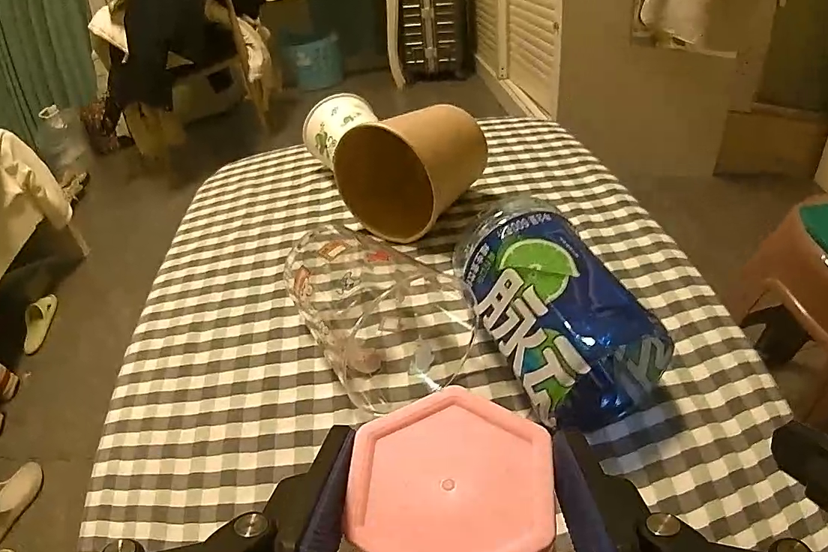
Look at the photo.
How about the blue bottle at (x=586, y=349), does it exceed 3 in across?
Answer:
no
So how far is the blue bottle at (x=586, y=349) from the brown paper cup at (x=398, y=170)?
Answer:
around 9.1 in
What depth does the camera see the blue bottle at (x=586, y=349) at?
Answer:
around 6.6 in
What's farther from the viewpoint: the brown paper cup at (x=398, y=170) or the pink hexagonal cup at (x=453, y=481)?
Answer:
the brown paper cup
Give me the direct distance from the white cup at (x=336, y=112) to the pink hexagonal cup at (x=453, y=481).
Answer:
around 13.8 in
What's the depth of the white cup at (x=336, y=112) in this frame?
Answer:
around 14.1 in
